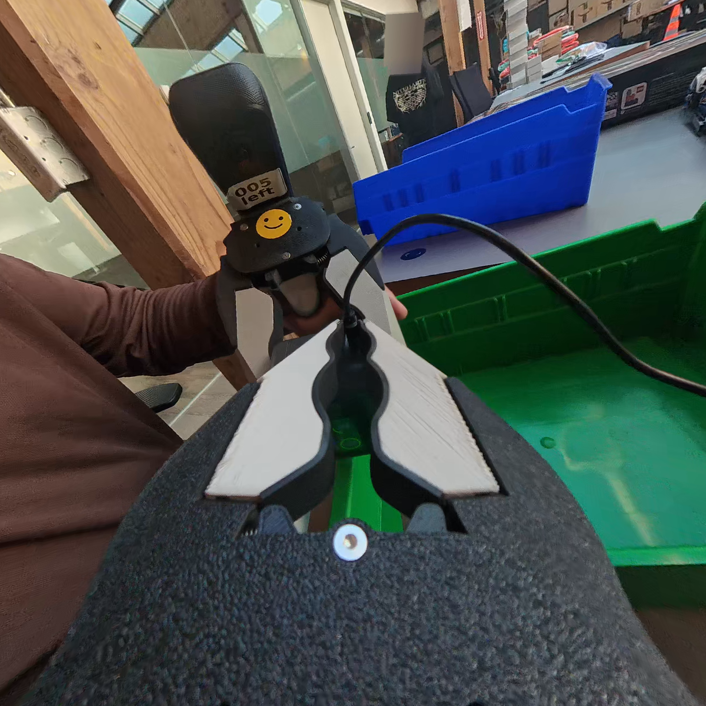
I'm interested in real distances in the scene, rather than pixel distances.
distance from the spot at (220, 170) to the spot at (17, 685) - 36.8 cm.
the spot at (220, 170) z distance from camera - 16.2 cm.
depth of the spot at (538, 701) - 3.7 cm.
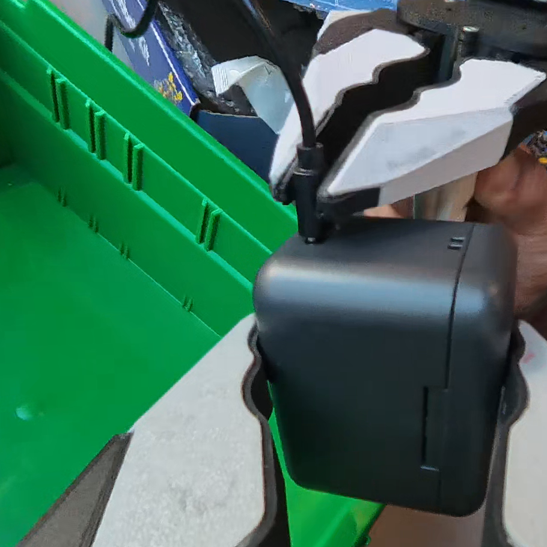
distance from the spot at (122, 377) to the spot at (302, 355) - 17.3 cm.
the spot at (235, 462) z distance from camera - 8.3 cm.
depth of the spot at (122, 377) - 26.2 cm.
